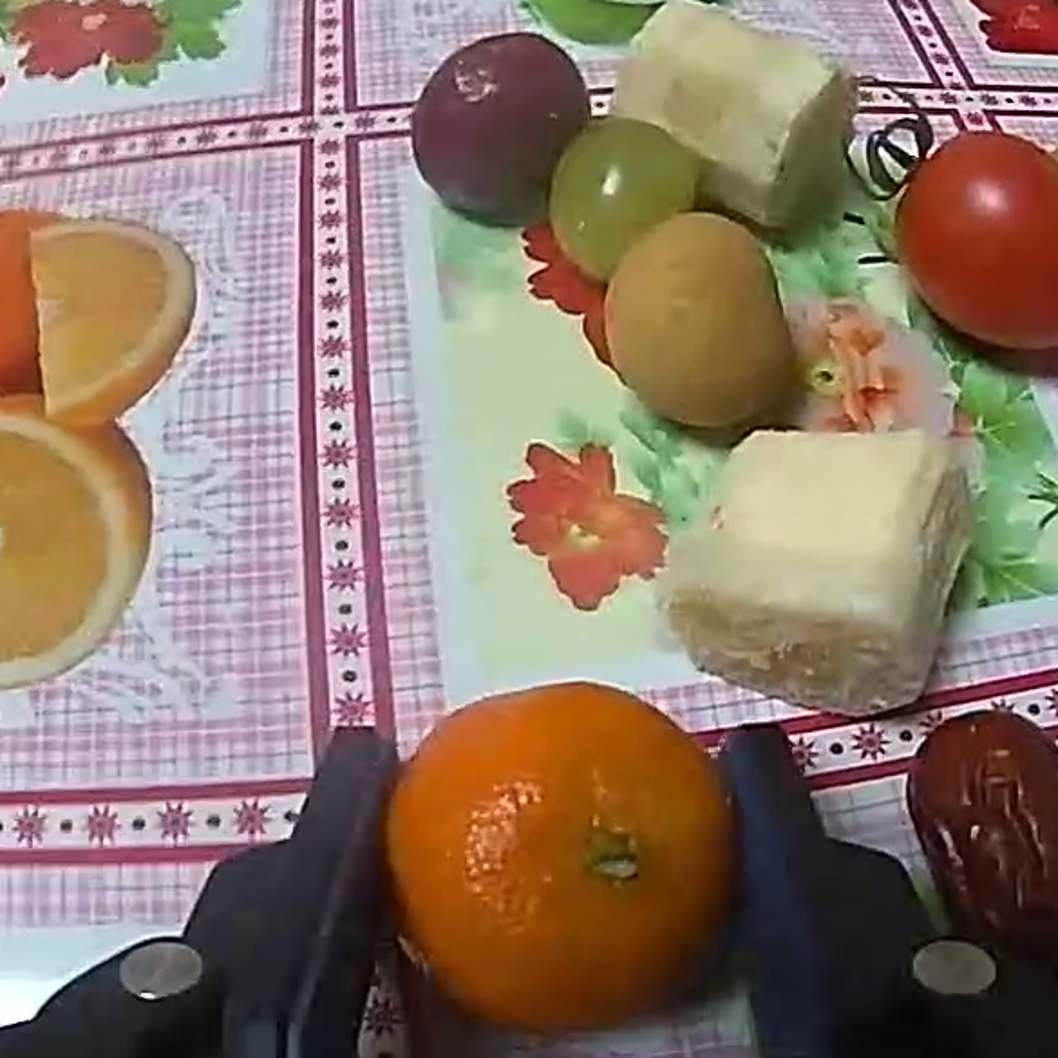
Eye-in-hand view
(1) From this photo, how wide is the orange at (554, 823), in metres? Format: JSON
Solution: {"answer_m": 0.033}
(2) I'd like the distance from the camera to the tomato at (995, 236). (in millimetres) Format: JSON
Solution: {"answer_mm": 149}
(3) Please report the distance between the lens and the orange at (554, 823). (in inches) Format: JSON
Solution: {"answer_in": 3.9}
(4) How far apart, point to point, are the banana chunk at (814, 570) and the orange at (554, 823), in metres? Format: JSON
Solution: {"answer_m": 0.040}
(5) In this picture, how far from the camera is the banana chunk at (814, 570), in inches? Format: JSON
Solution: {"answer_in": 4.6}
